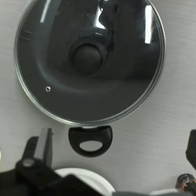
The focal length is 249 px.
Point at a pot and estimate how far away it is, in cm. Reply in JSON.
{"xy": [76, 138], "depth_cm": 47.2}
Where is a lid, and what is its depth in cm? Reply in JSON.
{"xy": [89, 89], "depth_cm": 47.1}
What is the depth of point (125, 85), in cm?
44.7
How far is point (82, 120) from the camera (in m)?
0.458
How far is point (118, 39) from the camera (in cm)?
40.4
